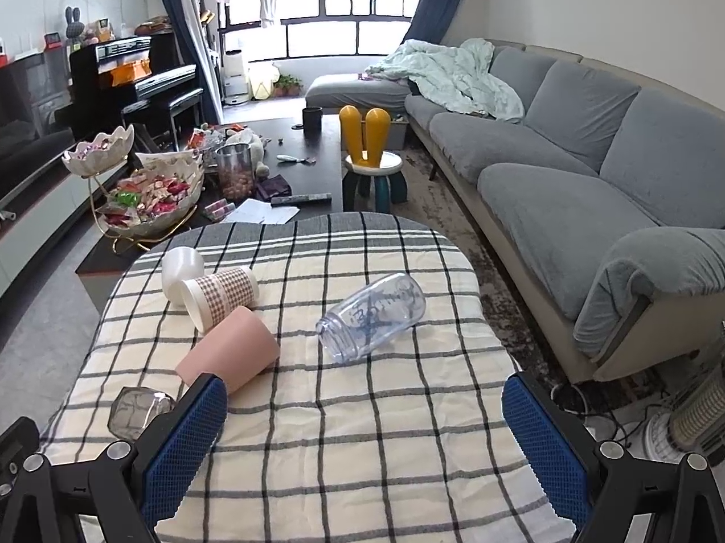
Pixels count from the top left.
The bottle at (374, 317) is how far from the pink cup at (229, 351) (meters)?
0.161
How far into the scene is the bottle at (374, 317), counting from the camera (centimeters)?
38.5
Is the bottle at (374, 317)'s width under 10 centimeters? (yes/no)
yes
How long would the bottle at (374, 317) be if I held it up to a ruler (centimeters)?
13.3
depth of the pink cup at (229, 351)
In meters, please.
0.341
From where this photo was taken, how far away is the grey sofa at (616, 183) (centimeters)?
109.4
